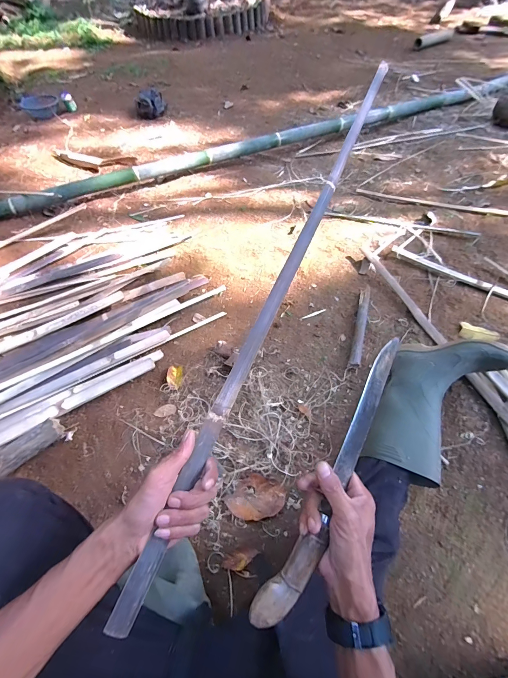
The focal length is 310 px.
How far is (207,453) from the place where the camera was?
1.199 feet

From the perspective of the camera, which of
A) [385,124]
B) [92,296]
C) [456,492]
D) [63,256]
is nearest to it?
[456,492]

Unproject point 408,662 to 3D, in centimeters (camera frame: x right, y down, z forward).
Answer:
(27.3, 57.3, 55.0)

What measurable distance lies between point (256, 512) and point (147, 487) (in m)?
0.444

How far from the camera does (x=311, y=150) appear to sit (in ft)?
6.147

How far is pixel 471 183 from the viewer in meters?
1.569

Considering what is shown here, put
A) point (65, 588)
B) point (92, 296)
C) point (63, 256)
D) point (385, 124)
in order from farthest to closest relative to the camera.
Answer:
point (385, 124) → point (63, 256) → point (92, 296) → point (65, 588)

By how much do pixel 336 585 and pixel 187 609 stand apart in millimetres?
311

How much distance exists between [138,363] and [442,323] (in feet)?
3.023

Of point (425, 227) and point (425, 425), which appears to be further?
point (425, 227)

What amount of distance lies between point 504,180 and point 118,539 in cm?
210.6

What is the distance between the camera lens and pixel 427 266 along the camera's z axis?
1.104 metres

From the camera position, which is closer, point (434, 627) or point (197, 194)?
point (434, 627)

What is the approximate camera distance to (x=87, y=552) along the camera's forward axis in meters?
0.307

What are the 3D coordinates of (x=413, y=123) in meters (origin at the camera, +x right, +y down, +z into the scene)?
(1.041, -1.404, 2.026)

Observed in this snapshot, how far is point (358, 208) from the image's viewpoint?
1.448 m

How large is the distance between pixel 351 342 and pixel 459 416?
329 millimetres

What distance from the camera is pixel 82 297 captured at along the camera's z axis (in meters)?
1.050

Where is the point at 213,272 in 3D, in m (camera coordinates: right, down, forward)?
(-0.152, -0.249, 1.161)

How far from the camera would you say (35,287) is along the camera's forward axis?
109.7cm

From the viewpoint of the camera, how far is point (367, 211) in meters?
1.429

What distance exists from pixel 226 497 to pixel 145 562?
1.342ft

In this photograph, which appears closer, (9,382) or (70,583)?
(70,583)
